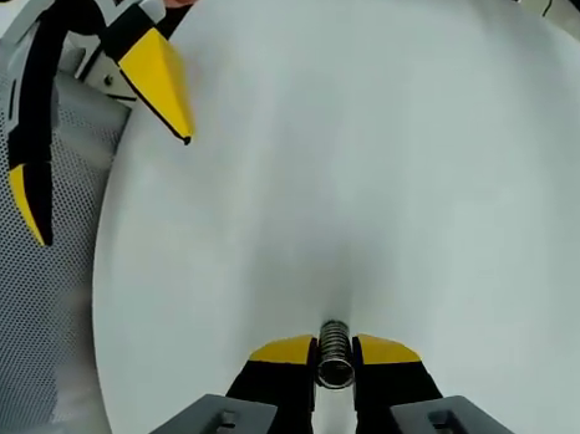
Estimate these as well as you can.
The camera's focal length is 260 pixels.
What's the z-distance of the spring at x=335, y=369 from the camera?
9 centimetres
At what distance from the camera does the spot at x=385, y=301 appear?
14 centimetres
Give me the range from the camera to the spot at x=395, y=146.
15 centimetres
For this photo, is the spot at x=158, y=185 or the spot at x=449, y=357 closer to the camera?
the spot at x=449, y=357
Is the spot at x=173, y=345 more than 10 centimetres from where the picture was taken? Yes or no?
yes
Compared with the spot at x=392, y=360, is the spot at x=351, y=37 closer to the camera? Yes or no?
no
